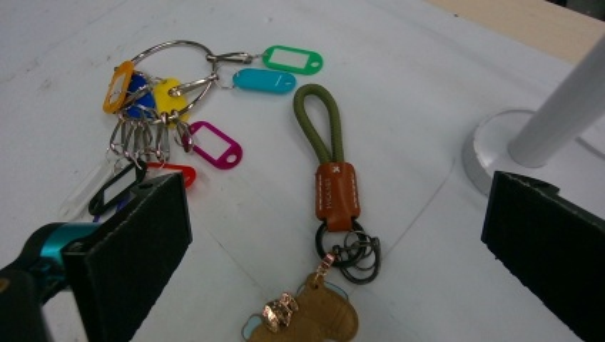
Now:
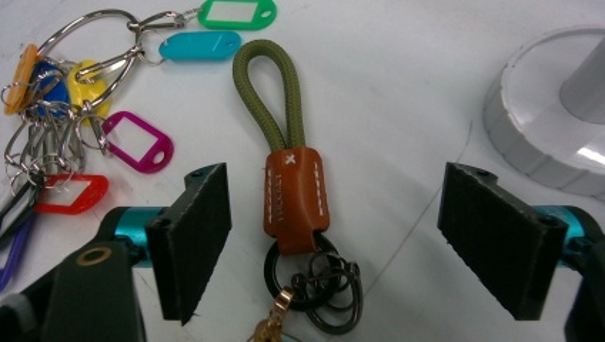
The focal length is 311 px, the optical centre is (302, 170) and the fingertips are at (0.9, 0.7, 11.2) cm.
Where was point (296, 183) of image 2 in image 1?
[340, 185]
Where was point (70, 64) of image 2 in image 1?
[157, 80]
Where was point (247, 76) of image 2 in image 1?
[304, 109]
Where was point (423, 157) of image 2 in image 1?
[421, 178]
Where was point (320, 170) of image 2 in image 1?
[355, 178]
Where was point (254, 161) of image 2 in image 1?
[304, 168]
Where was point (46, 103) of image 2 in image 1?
[142, 108]
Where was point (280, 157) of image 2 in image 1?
[328, 167]
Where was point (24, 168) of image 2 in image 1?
[127, 155]
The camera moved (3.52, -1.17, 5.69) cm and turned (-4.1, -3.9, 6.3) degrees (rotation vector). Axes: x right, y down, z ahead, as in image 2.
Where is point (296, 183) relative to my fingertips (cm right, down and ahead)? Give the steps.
Same point in image 1: (340, 185)
Lens distortion: small
Corrected for the turn = (340, 185) rotated by (4.1, 3.9, -6.3) degrees = (362, 157)
Shift in x = 362 - 296 = 66 px
Pixels from centre = 362 - 302 = 60 px
Depth = (focal length × move right - pixels from centre × move ahead) / shift = (311 × 3.52 - 60 × 5.69) / 66 = (1094.72 - 341.4) / 66 = 753.32 / 66 = 11.4 cm
Right of the camera = (x - centre x) × depth / focal length = (296 - 302) × 11.4 / 311 = -0.2 cm
Down from the camera = (y - centre y) × depth / focal length = (183 - 170) × 11.4 / 311 = 0.5 cm
From the fingertips = (right, down, depth) - fingertips = (-0.2, 0.5, 11.4) - (0.9, 0.7, 11.2) = (-1.1, -0.2, 0.2) cm
Between the fingers? yes
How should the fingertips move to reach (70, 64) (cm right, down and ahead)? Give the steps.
Same point in image 1: (157, 80)
Lens distortion: small
Corrected for the turn = (157, 80) rotated by (4.1, 3.9, -6.3) degrees = (169, 74)
Shift in x = 169 - 70 = 99 px
Pixels from centre = 169 - 302 = -133 px
Depth = (focal length × move right - pixels from centre × move ahead) / shift = (311 × 3.52 - (-133) × 5.69) / 99 = (1094.72 - (-756.77)) / 99 = 1851.49 / 99 = 18.7 cm
Right of the camera ≈ -14.1 cm
Down from the camera ≈ -6.4 cm
From the fingertips = (right, down, depth) - fingertips = (-14.1, -6.4, 18.7) - (0.9, 0.7, 11.2) = (-15.0, -7.1, 7.5) cm
Between the fingers? no
